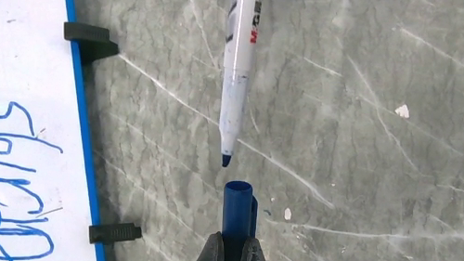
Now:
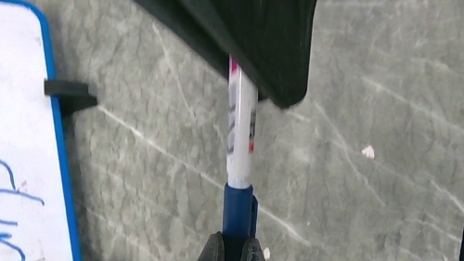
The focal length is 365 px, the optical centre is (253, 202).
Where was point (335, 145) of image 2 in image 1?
[367, 102]
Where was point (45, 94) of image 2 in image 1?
[65, 38]
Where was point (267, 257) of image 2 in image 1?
[288, 218]
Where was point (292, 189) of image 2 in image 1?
[318, 147]
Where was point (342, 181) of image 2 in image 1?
[372, 142]
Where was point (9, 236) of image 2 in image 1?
[28, 183]
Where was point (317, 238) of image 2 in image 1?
[342, 200]
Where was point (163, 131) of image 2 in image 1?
[186, 83]
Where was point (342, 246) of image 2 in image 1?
[368, 210]
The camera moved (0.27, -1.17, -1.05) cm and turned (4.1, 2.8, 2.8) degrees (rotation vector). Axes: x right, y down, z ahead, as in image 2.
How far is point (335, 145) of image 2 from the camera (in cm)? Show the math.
Same point in image 1: (367, 102)
Lens distortion: small
Corrected for the turn = (367, 102) rotated by (-4.1, -2.8, -2.8) degrees = (342, 126)
Shift in y = 126 - 145 = -19 px
Pixels from centre = 126 - 202 = -76 px
Depth = (focal length * move down - pixels from centre * move ahead) / shift = (365 * (-1.17) - (-76) * (-1.05)) / (-19) = (-427.05 - 79.8) / (-19) = -506.85 / (-19) = 26.7 cm
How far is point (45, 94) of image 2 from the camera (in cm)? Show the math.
Same point in image 1: (65, 38)
Lens distortion: small
Corrected for the turn = (65, 38) rotated by (-4.1, -2.8, -2.8) degrees = (40, 74)
Shift in y = 74 - 94 = -20 px
Pixels from centre = 74 - 202 = -128 px
Depth = (focal length * move down - pixels from centre * move ahead) / shift = (365 * (-1.17) - (-128) * (-1.05)) / (-20) = (-427.05 - 134.4) / (-20) = -561.45 / (-20) = 28.1 cm
